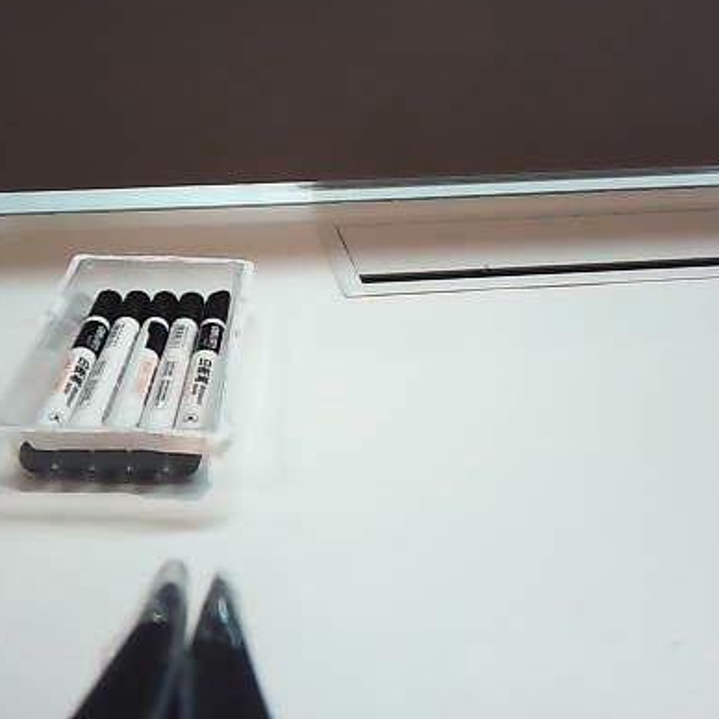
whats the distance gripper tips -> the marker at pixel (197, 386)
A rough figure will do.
30 centimeters.
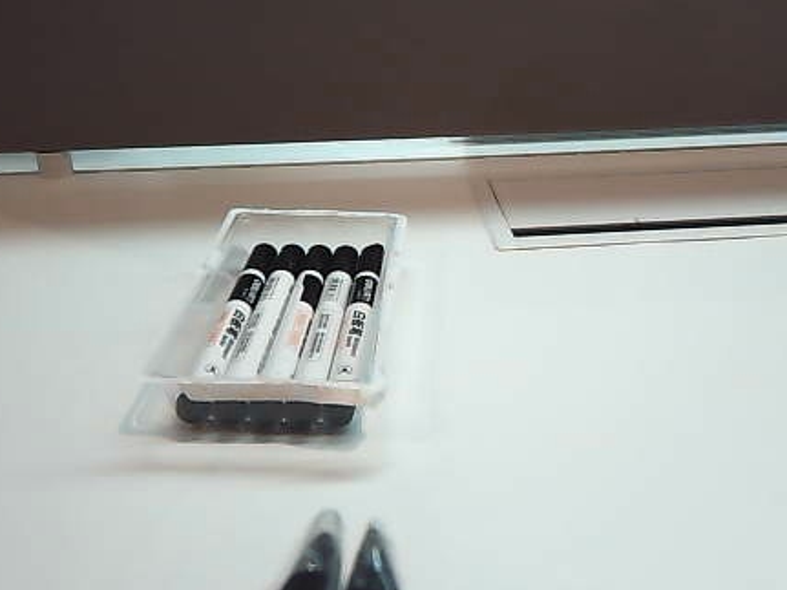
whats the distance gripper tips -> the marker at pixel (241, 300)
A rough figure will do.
34 centimeters.
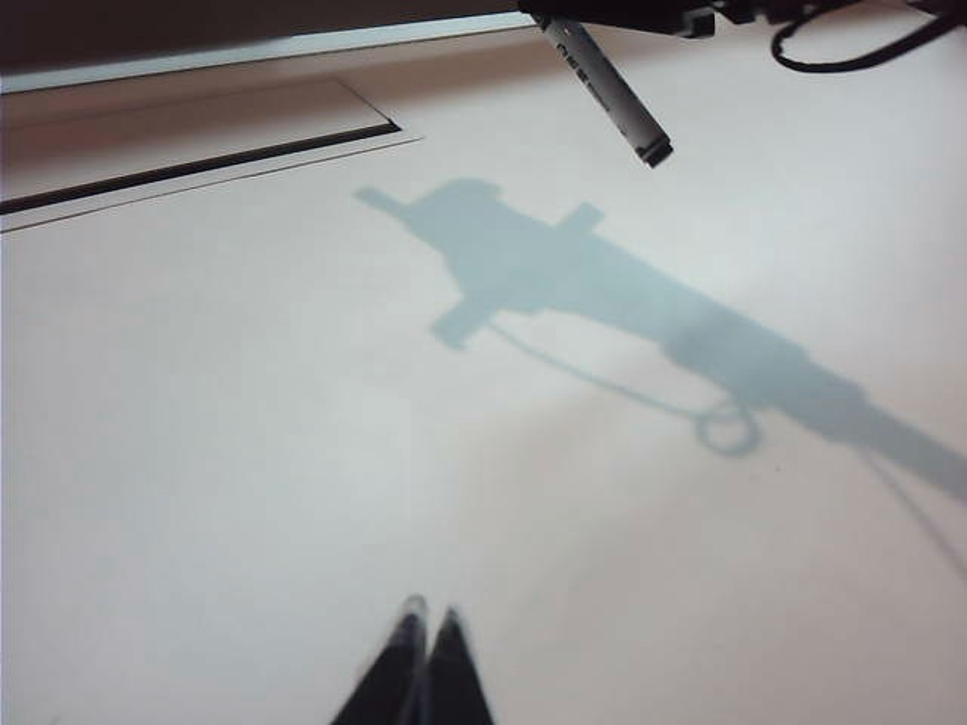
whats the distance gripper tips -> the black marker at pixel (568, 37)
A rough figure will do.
30 centimeters.
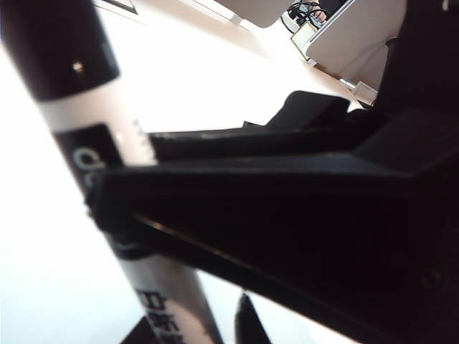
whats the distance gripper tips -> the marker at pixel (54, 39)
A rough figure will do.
8 centimeters.
